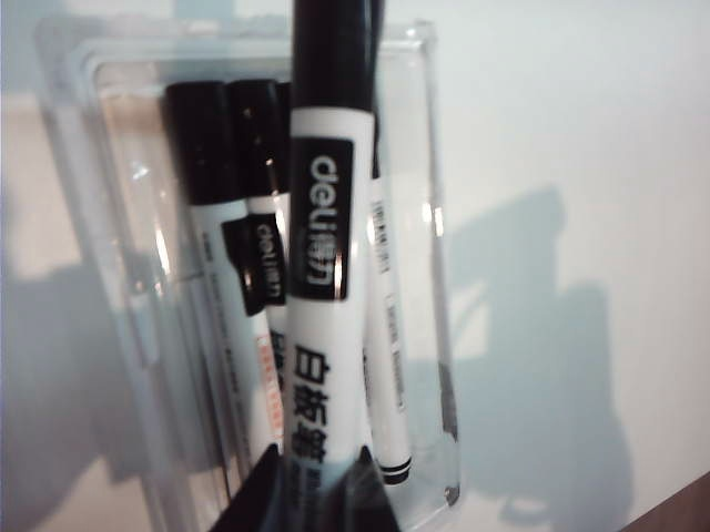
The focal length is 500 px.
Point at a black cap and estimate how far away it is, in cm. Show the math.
Pixel: (195, 108)
Edges: (192, 82), (215, 203)
Size in the image = √((215 − 192)² + (203 − 82)²) = 123 px
Real size ≈ 3.0 cm
Distance from the camera = focal length × real size ÷ size in the image = 500 × 3.0 ÷ 123 = 12.2 cm
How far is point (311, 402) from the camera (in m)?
0.09
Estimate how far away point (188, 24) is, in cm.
13.7
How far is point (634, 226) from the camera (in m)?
0.29
